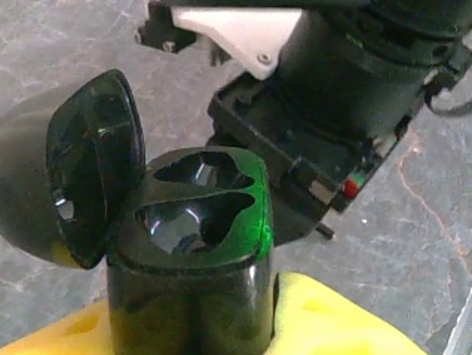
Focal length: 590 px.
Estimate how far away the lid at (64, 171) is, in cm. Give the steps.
Real span ~ 2.3 cm
Edge pixels: (39, 95), (96, 264)
Span in the image = sqrt((96 - 39)**2 + (264 - 95)**2) = 178 px
Depth = focal length * real span / span in the image = 590 * 2.3 / 178 = 7.6 cm
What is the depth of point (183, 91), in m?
0.48
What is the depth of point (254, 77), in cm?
24.4
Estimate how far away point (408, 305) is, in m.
0.35
